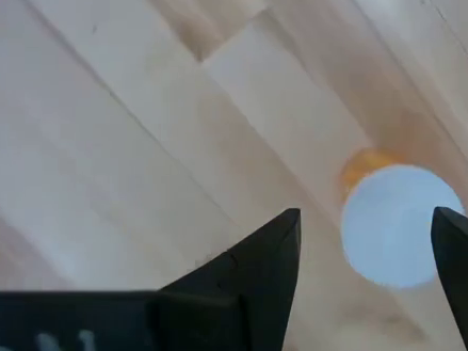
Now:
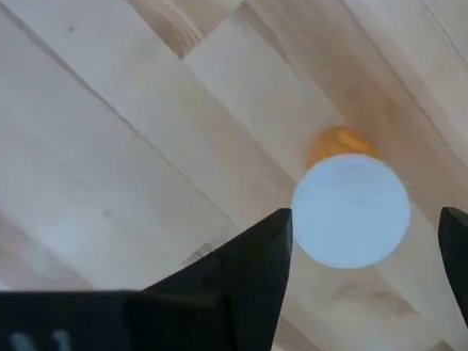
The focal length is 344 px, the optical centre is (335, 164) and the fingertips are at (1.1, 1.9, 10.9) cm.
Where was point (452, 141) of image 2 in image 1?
out of view
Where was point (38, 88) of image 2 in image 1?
[55, 85]
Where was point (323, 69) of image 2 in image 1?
[342, 79]
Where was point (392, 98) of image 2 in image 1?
[410, 110]
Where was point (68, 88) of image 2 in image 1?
[85, 86]
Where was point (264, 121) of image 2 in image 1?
[280, 129]
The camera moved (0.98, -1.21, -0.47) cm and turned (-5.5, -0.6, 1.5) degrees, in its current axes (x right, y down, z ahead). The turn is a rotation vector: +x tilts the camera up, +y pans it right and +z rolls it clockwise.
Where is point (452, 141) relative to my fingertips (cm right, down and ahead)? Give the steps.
In image 1: out of view, so can't triangulate
Depth by eye ≈ 18.7 cm
Right of the camera = (x - centre x) * depth / focal length = (452 - 335) * 18.7 / 344 = 6.4 cm
Down from the camera = (y - centre y) * depth / focal length = (141 - 164) * 18.7 / 344 = -1.3 cm
Offset = (right, down, depth) - fingertips = (6.4, -1.3, 18.7) - (1.1, 1.9, 10.9) = (5.3, -3.2, 7.8) cm
Between the fingers? no
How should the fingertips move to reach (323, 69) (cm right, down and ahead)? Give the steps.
In image 1: (342, 79)
Lens distortion: small
Without the rotation = (342, 79) rotated by (5.5, 0.6, -1.5) degrees = (343, 43)
Disparity in y = 43 - 69 = -26 px
Pixels from centre = 43 - 164 = -121 px
Depth = (focal length * move down - pixels from centre * move ahead) / disparity = (344 * (-1.21) - (-121) * (-0.47)) / (-26) = (-416.24 - 56.87) / (-26) = -473.11 / (-26) = 18.2 cm
Right of the camera = (x - centre x) * depth / focal length = (323 - 335) * 18.2 / 344 = -0.6 cm
Down from the camera = (y - centre y) * depth / focal length = (69 - 164) * 18.2 / 344 = -5.0 cm
Offset = (right, down, depth) - fingertips = (-0.6, -5.0, 18.2) - (1.1, 1.9, 10.9) = (-1.7, -6.9, 7.3) cm
Between the fingers? no
